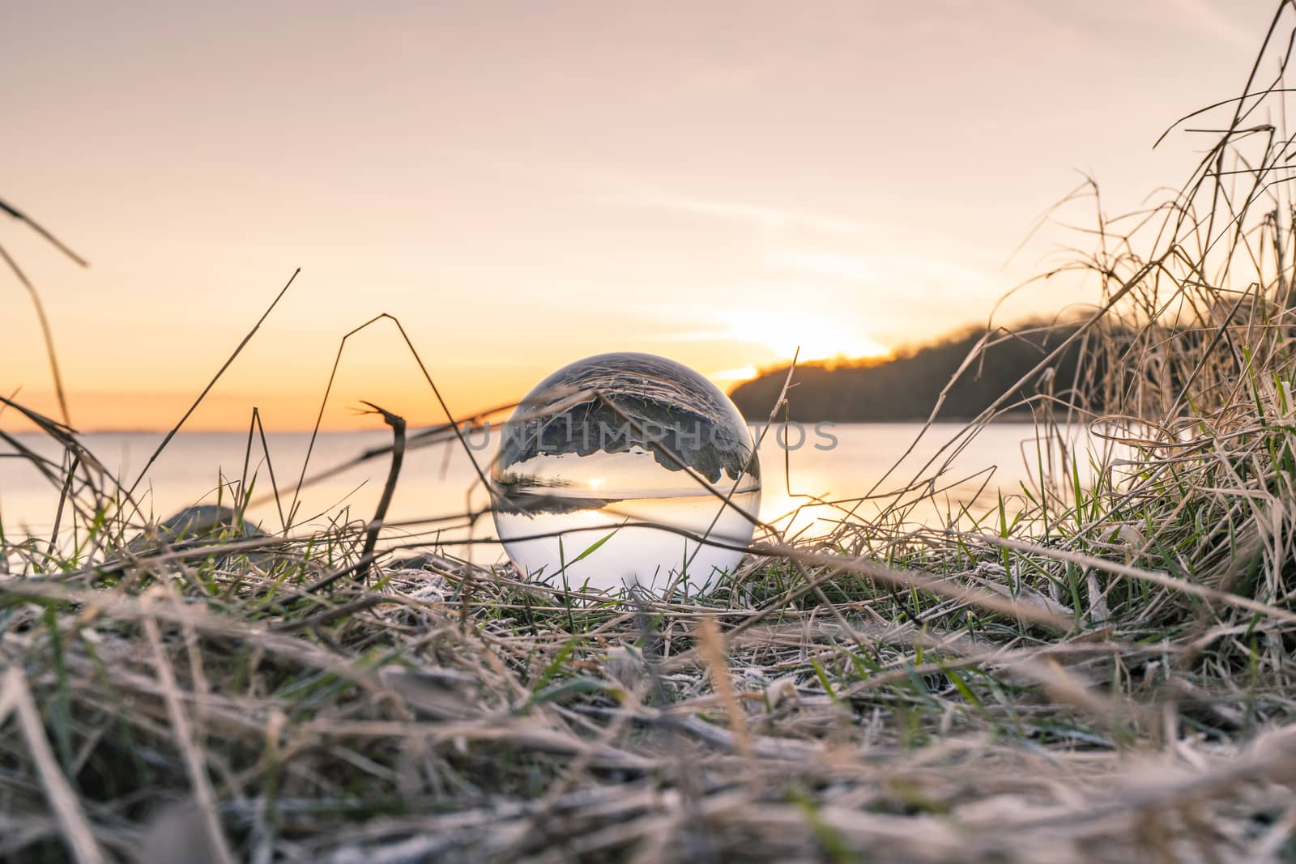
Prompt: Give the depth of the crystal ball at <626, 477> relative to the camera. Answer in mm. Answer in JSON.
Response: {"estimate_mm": 326}

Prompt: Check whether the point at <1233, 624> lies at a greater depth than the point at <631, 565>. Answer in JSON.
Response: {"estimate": false}

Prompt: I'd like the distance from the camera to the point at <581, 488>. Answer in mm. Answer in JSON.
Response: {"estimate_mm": 326}

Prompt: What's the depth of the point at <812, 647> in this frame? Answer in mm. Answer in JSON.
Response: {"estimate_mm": 242}

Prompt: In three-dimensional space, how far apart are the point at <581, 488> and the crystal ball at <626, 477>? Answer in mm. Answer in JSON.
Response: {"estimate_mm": 16}

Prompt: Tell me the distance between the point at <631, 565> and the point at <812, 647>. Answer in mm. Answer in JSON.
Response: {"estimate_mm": 103}

